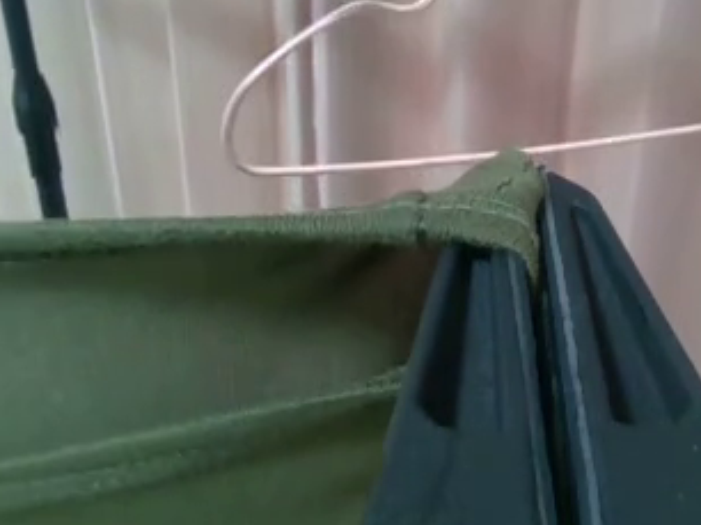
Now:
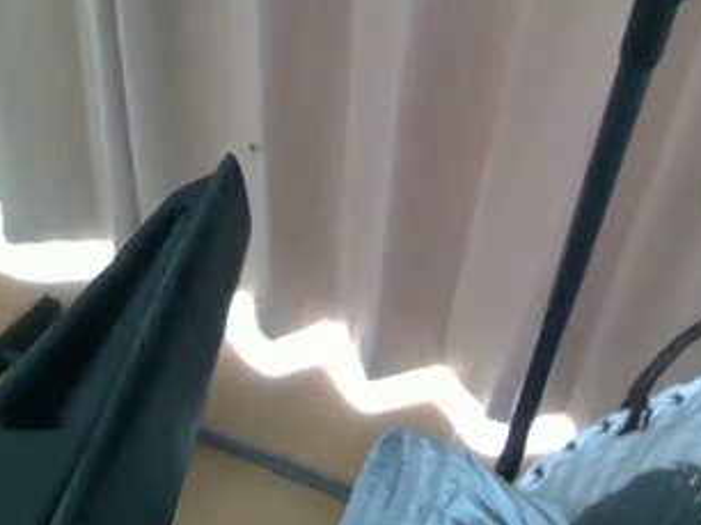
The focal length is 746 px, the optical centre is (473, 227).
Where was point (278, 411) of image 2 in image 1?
out of view
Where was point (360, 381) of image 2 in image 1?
out of view
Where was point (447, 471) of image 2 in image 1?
out of view
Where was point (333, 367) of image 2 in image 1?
out of view
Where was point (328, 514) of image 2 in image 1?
out of view
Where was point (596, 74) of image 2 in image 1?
out of view
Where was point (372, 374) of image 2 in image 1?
out of view
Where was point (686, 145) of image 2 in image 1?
out of view
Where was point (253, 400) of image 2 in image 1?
out of view
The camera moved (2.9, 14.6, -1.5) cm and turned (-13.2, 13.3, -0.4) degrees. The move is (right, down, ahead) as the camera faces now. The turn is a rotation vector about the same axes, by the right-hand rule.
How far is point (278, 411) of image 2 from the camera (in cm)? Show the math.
Same point in image 1: out of view, so can't triangulate
Depth by eye ≈ 99.4 cm
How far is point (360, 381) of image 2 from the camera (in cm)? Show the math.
Same point in image 1: out of view, so can't triangulate
Depth by eye ≈ 104.9 cm
